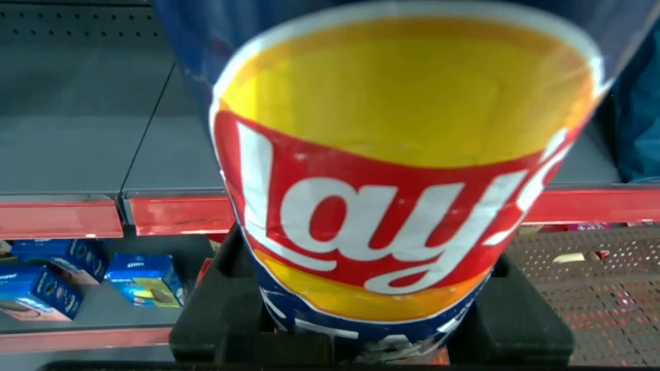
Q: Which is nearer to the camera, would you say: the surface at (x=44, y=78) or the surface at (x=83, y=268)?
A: The surface at (x=44, y=78)
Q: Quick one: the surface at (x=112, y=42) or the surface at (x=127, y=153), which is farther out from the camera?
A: The surface at (x=112, y=42)
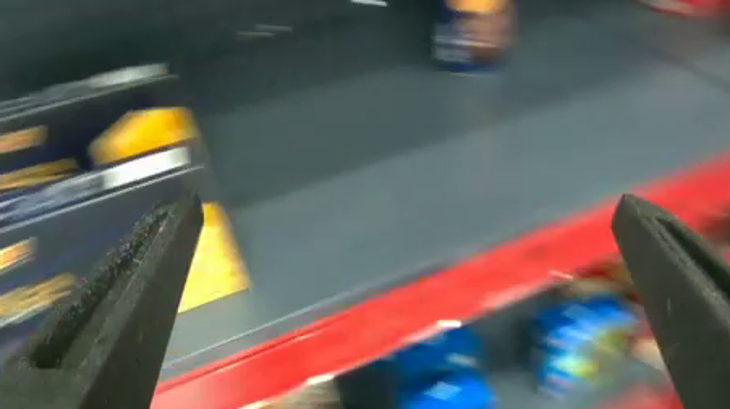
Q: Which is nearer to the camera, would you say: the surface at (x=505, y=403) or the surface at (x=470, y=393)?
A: The surface at (x=470, y=393)
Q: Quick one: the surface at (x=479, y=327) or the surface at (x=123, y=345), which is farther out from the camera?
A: The surface at (x=479, y=327)
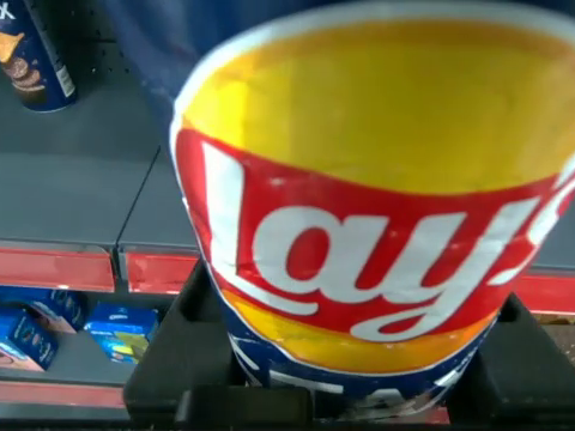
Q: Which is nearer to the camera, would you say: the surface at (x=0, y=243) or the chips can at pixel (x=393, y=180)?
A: The chips can at pixel (x=393, y=180)
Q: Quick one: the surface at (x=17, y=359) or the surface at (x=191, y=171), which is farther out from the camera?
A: The surface at (x=17, y=359)
